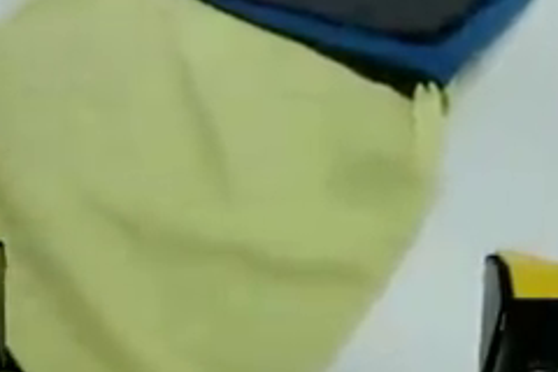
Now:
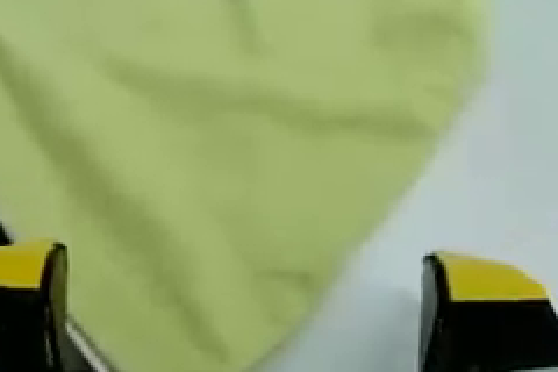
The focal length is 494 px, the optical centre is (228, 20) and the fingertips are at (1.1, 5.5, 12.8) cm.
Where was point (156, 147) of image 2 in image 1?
[136, 287]
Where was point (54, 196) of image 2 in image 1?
[45, 319]
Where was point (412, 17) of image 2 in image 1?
[369, 161]
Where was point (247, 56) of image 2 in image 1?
[217, 200]
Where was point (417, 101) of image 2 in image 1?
[369, 251]
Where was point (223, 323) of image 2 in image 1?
out of view
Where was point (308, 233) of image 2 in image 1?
out of view
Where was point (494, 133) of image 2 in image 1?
[435, 277]
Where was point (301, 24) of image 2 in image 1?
[265, 169]
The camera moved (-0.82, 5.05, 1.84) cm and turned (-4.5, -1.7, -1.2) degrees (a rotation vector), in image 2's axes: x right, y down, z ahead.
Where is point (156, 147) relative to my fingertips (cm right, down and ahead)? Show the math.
Same point in image 1: (136, 287)
Lens distortion: too large to triangulate
Depth by eye ≈ 16.9 cm
Right of the camera ≈ -2.5 cm
Down from the camera ≈ 4.5 cm
From the fingertips = (right, down, depth) - fingertips = (-2.5, 4.5, 16.9) - (1.1, 5.5, 12.8) = (-3.6, -1.0, 4.1) cm
If I closed now, would that point be between the fingertips? no
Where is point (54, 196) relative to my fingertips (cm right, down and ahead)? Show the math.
Same point in image 1: (45, 319)
Lens distortion: too large to triangulate
Depth by eye ≈ 15.7 cm
Right of the camera ≈ -6.1 cm
Down from the camera ≈ 6.1 cm
From the fingertips = (right, down, depth) - fingertips = (-6.1, 6.1, 15.7) - (1.1, 5.5, 12.8) = (-7.2, 0.6, 2.9) cm
If I closed now, would that point be between the fingertips? no
